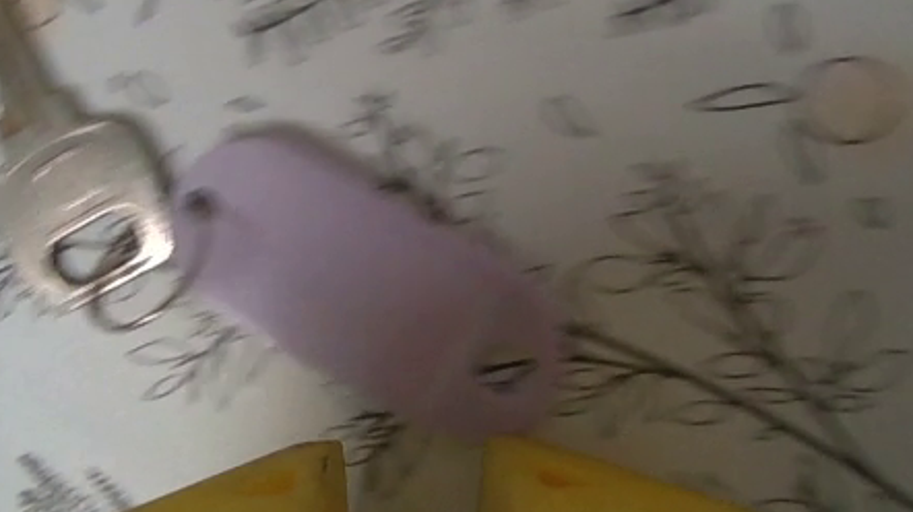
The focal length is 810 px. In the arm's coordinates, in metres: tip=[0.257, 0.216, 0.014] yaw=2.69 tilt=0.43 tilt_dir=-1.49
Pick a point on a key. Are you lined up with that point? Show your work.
Key: pixel (40, 139)
Where the gripper would land: (421, 466)
Error right in the image ≈ -0.048 m
Error up in the image ≈ 0.040 m
Image right, in the arm's axes = (cos(yaw), sin(yaw)) = (cos(2.69), sin(2.69)) = (-0.900, 0.436)
Image up, in the arm's axes = (-sin(yaw), cos(yaw)) = (-0.436, -0.900)
Move = error right × image right + error up × image up = -0.048 × (-0.900, 0.436) + 0.040 × (-0.436, -0.900) = (0.026, -0.057) m
New position = tip + move = (0.257, 0.216) + (0.026, -0.057) = (0.283, 0.159) m
Distance to move = √(0.026² + (-0.057)²) = 0.063 m
Lined up (within 0.02 m)? 0.063 ≥ 0.02, so no
